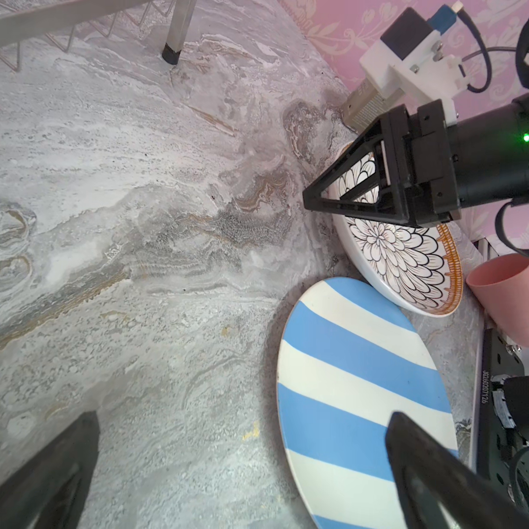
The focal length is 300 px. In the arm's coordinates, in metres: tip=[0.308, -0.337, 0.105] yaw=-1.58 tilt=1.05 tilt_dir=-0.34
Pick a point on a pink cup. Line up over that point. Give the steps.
Pink cup: at (508, 285)
Spot straight below the gripper: (155, 433)
Error right in the image ~ 0.420 m
Error up in the image ~ 0.152 m
Image right, in the arm's axes = (cos(yaw), sin(yaw)) = (cos(-1.58), sin(-1.58)) = (-0.009, -1.000)
Image up, in the arm's axes = (-sin(yaw), cos(yaw)) = (1.000, -0.009)
Move = error right * image right + error up * image up = 0.420 * (-0.009, -1.000) + 0.152 * (1.000, -0.009) = (0.148, -0.421) m
Target = tip + move = (0.308, -0.337) + (0.148, -0.421) = (0.456, -0.758) m
Distance to move = sqrt(0.148**2 + (-0.421)**2) = 0.446 m
Lined up to begin with (within 0.02 m)? 0.446 >= 0.02, so no
